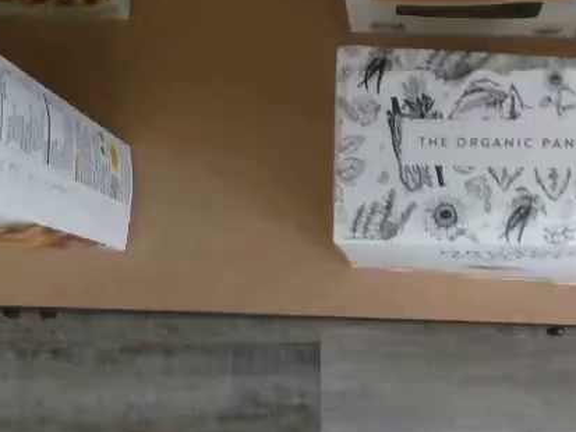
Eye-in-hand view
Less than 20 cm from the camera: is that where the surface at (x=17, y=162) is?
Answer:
No
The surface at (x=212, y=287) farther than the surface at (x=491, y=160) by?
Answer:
19.4 cm
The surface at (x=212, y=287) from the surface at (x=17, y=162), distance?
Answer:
16.0 cm
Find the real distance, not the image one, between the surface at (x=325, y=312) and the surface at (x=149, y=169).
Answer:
12.3 cm
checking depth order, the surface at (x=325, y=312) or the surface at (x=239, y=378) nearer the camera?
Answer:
The surface at (x=325, y=312)
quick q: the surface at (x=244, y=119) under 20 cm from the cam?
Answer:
No
